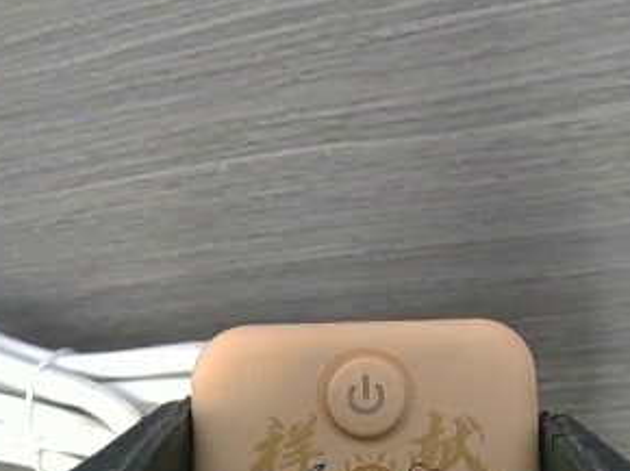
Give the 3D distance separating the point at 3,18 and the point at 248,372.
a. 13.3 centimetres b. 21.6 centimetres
b
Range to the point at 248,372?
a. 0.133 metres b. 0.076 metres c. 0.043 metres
a
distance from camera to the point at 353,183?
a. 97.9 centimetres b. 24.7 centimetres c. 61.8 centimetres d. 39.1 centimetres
b
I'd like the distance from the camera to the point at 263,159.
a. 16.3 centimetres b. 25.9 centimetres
b
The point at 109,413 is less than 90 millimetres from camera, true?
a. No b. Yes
a
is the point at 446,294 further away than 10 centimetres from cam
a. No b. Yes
b
